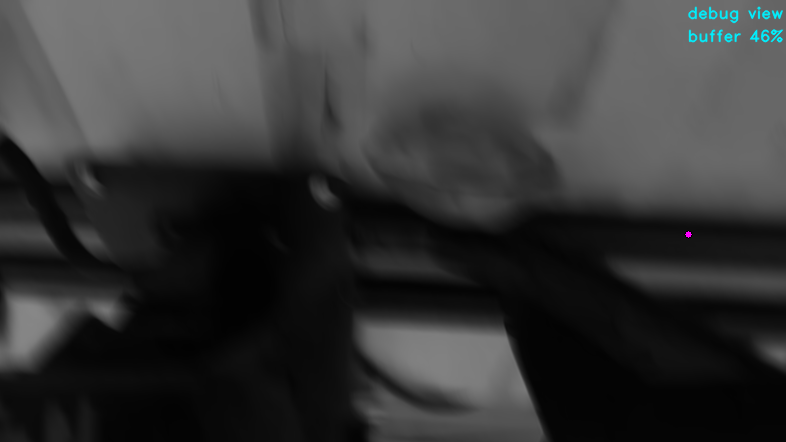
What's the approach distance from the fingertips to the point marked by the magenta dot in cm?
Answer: 8.9
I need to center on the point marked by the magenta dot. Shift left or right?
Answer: right
